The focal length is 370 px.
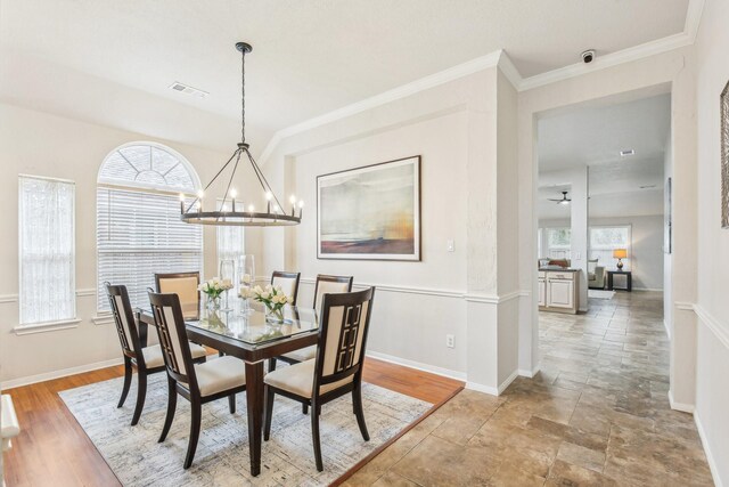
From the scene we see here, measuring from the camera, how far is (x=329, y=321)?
6.99 ft

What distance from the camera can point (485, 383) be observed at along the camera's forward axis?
10.6 ft

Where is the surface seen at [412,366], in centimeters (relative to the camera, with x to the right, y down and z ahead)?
(52, 131, 390)

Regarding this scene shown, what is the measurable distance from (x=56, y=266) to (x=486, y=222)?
4.23 metres

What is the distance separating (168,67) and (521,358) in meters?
4.30

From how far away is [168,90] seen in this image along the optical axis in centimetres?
377

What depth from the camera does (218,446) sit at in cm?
240

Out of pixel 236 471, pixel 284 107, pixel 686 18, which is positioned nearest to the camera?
pixel 236 471

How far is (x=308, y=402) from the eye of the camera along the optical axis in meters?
2.22

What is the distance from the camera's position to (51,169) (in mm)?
3658

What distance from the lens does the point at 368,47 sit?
303cm

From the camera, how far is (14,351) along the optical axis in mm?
3457

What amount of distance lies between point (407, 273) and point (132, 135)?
138 inches

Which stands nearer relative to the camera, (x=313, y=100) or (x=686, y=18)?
(x=686, y=18)

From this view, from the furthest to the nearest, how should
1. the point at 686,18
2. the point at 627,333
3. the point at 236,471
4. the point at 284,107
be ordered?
the point at 627,333, the point at 284,107, the point at 686,18, the point at 236,471

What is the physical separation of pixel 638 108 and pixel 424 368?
3.76 meters

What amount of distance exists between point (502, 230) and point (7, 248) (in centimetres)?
458

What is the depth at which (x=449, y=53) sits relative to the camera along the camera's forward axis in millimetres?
3113

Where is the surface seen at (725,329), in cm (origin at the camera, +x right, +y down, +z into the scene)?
(181, 43, 184)

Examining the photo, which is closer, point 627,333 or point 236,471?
point 236,471

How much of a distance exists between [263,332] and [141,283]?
8.88ft

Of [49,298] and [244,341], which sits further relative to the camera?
[49,298]

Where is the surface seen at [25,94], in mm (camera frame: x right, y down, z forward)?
(-3121, -1375, 3377)
